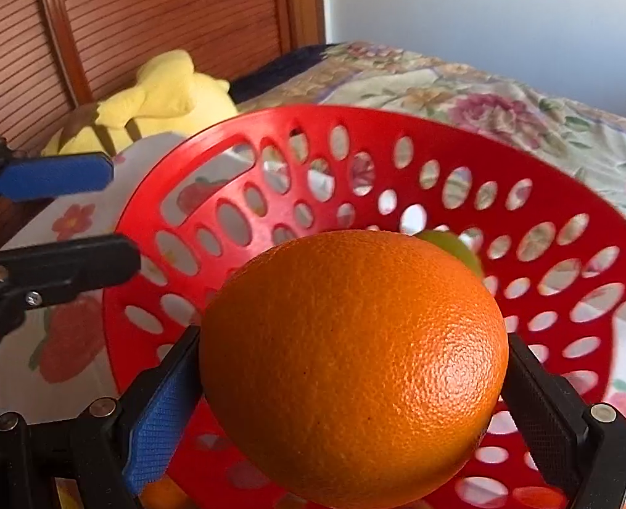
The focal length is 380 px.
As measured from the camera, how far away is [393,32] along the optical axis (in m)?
1.813

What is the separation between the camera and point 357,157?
238 mm

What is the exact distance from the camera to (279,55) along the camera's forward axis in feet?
3.669

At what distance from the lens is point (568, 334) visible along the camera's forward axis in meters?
0.152

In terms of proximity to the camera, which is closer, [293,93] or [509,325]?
[509,325]

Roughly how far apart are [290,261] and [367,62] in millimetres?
1164

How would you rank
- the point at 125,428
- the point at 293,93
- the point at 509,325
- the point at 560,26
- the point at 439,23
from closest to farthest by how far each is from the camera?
the point at 125,428, the point at 509,325, the point at 293,93, the point at 560,26, the point at 439,23

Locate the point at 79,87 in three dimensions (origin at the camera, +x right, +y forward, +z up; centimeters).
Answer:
(-51.9, 65.2, 34.4)

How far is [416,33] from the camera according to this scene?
1.739 metres

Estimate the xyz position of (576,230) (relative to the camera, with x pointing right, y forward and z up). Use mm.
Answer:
(138, 164, 10)

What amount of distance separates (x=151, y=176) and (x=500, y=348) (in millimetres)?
169

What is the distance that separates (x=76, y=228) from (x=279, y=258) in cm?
31.9

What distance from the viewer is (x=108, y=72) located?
2.276 feet

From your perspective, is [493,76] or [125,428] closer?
[125,428]

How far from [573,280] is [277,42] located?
118.5cm

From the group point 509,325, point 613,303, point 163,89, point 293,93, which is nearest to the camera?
point 613,303

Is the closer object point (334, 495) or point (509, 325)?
point (334, 495)

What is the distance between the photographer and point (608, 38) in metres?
1.119

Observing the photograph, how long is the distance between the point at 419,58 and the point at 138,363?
125.2cm

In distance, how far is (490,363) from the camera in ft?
0.267

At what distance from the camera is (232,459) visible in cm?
12.9

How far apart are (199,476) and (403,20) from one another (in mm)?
2153

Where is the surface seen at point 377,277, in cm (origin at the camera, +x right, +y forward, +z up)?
(1.4, 8.4, -0.5)
